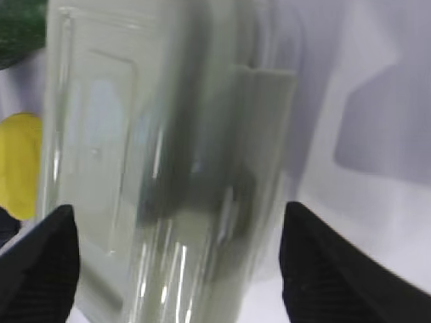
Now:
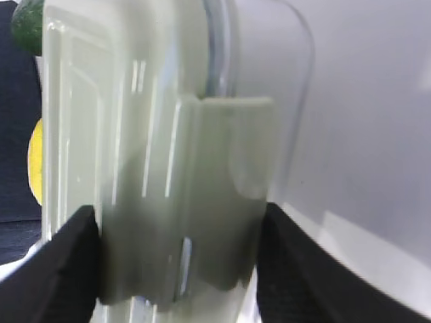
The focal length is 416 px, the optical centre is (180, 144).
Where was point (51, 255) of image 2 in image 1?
on the gripper
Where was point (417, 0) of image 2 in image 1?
out of view
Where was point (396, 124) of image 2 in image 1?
[326, 75]
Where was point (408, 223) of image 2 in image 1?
[343, 148]
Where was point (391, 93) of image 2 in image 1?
[320, 53]
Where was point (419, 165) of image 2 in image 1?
[346, 102]
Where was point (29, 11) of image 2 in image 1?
out of view
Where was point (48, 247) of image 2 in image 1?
on the gripper
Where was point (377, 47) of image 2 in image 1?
[306, 19]
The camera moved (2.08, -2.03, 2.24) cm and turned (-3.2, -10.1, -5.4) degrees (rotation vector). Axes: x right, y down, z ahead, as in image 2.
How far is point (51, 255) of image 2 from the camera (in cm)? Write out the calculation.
Match in image 1: it moves with the camera, so can't triangulate
Depth by eye: about 8.8 cm
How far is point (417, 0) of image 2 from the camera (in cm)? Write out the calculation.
Match in image 1: out of view, so can't triangulate
Depth by eye: about 10.4 cm
